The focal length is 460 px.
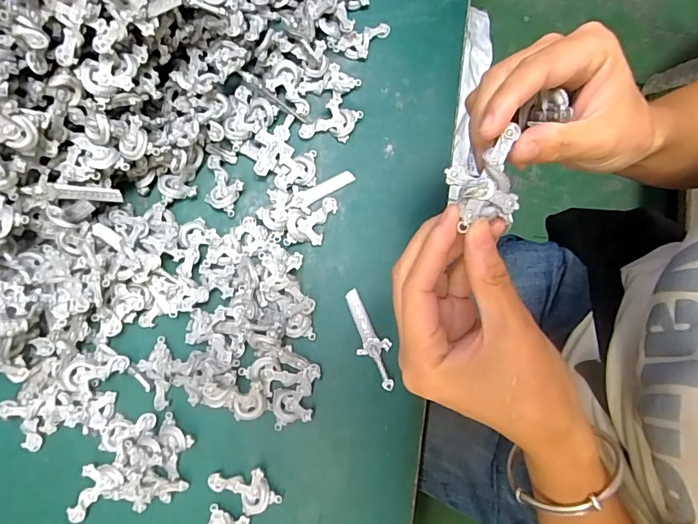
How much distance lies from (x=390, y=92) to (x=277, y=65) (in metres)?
0.094

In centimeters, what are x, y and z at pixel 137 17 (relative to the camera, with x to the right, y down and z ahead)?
(-14.0, -16.1, 31.1)

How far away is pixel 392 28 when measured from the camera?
15.48 inches

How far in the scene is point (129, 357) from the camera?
1.131 ft

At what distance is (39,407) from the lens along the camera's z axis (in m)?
0.335

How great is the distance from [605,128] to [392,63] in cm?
22.0

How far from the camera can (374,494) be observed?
328 mm

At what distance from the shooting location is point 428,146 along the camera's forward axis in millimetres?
375

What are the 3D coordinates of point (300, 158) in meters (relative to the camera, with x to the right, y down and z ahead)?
(-0.038, -0.082, 0.367)

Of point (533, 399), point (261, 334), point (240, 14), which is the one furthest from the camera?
point (240, 14)

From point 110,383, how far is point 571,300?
407mm

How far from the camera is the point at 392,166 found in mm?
372

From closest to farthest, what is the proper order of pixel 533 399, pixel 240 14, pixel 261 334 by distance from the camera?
pixel 533 399
pixel 261 334
pixel 240 14

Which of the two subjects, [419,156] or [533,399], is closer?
[533,399]

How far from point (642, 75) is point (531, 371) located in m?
1.375

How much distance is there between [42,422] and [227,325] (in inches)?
5.79

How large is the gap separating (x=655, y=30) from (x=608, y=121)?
1.351 metres

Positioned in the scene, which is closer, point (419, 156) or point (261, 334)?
point (261, 334)

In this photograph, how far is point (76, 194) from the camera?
326 millimetres

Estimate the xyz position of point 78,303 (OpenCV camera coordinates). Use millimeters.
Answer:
(-186, 29, 324)

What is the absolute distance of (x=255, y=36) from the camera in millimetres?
365

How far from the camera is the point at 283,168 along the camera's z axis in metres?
0.368
